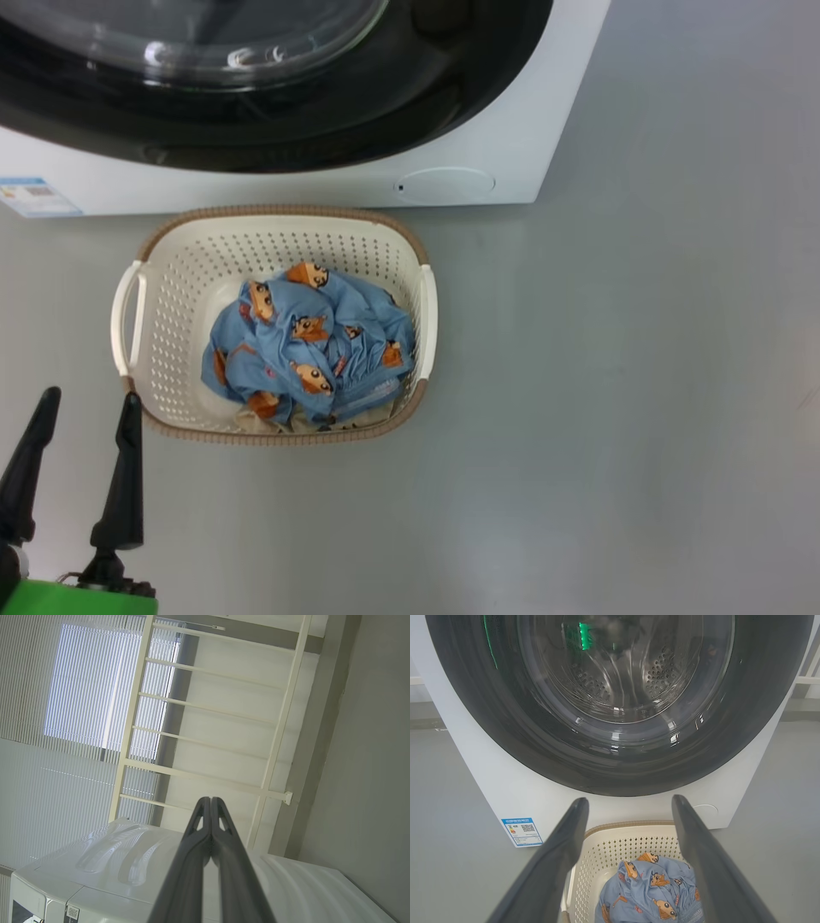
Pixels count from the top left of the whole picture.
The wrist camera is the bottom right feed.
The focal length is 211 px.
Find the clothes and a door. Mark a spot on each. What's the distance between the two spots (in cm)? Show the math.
Clothes: pixel (649, 888), depth: about 38.8 cm
Door: pixel (619, 756), depth: about 38.1 cm
Gap across the image: about 25.1 cm
Depth gap = 38.8 - 38.1 = 0.7 cm
Distance = sqrt(gap across the image^2 + depth gap^2) = sqrt(25.1^2 + 0.7^2) = 25.1 cm
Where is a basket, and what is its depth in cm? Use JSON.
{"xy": [615, 848], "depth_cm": 48.8}
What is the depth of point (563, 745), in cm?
35.1
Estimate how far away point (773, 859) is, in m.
0.536
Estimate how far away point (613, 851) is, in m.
0.493
